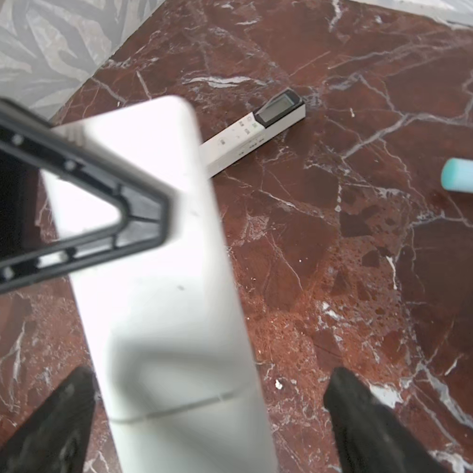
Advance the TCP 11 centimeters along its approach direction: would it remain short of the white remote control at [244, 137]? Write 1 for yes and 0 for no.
1
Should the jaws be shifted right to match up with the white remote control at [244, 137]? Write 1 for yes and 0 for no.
1
